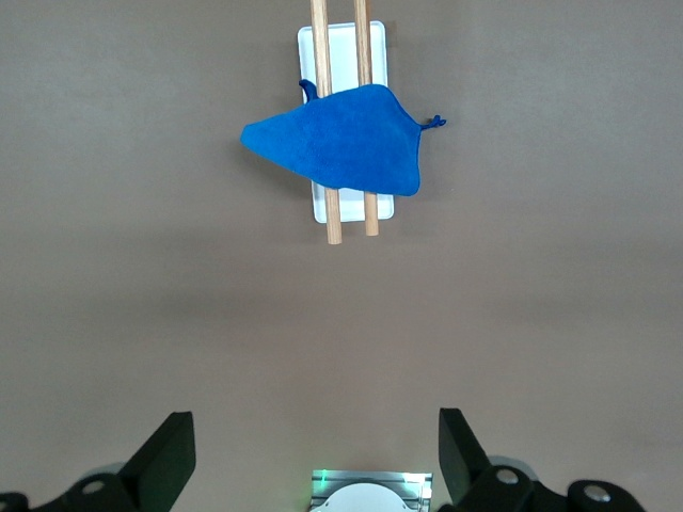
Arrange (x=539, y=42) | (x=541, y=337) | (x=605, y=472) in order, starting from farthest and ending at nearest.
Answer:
(x=605, y=472) > (x=541, y=337) > (x=539, y=42)

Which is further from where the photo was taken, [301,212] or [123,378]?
[123,378]

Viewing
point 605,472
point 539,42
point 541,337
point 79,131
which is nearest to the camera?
point 539,42

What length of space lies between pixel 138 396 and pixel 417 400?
0.430 meters

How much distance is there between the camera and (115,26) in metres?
0.505

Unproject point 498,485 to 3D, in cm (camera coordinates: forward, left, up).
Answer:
(10.0, -3.7, -5.5)

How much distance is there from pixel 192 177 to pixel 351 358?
338 mm

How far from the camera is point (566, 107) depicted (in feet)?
1.689

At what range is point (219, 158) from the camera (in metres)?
0.541

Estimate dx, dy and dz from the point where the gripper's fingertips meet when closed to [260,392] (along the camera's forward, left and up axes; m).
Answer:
(0.463, 0.117, -0.138)

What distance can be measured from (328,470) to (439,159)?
20.03 inches

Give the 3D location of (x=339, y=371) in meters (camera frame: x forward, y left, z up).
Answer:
(0.616, 0.007, -0.165)

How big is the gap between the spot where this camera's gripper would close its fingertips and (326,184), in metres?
0.280

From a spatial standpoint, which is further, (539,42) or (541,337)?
(541,337)

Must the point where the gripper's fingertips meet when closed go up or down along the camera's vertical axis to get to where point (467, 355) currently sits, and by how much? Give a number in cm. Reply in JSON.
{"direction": "down", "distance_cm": 7.7}

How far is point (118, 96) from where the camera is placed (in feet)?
1.721

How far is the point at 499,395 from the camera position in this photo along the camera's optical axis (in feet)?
2.032

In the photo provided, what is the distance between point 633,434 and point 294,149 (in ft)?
2.168

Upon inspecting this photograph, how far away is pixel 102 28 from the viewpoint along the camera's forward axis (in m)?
0.505

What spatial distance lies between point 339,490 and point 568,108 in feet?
2.128

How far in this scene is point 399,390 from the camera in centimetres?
62.2

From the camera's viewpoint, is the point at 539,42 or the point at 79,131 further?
the point at 79,131

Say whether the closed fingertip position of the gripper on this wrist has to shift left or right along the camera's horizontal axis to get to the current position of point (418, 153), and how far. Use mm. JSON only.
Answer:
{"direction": "right", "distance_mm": 99}

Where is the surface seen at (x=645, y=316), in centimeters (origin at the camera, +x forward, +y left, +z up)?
(58.1, -42.6, -7.9)

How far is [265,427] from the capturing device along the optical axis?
0.643 meters

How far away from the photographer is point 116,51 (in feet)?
1.678

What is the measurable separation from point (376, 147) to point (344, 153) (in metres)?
0.041
